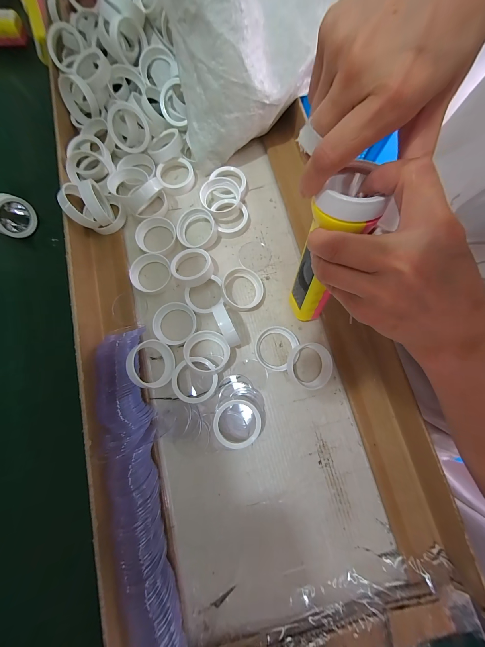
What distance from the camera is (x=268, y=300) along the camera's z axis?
1.013 feet

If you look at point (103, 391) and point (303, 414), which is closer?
point (103, 391)

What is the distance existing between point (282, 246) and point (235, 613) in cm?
41.3

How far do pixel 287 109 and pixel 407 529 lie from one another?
54.0 centimetres

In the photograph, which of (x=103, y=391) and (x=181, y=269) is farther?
(x=181, y=269)

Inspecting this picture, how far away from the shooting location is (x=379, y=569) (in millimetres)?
241

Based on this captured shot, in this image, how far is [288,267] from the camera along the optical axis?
318 millimetres

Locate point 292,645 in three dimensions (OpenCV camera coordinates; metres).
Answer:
(0.047, 0.300, 0.217)

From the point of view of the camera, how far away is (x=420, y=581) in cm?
23.3

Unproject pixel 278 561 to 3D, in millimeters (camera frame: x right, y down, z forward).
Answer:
(38, 254, 248)

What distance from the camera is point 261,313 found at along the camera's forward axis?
30.6 cm

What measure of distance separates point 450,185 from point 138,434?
379 mm

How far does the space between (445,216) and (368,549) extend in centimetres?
32.1

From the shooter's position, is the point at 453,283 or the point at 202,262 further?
the point at 202,262

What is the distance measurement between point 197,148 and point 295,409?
364 mm

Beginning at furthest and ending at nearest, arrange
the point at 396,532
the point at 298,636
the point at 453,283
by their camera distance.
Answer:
the point at 396,532 → the point at 298,636 → the point at 453,283

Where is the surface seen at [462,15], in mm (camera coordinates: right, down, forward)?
(96, -134, 102)

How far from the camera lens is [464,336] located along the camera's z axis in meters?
0.150

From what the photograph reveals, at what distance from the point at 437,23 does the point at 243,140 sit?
257 millimetres

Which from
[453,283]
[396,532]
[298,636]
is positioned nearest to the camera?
[453,283]

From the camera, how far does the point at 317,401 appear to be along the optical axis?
0.282 metres

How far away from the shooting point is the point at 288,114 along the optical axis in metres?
0.333

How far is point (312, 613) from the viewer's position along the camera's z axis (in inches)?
9.13
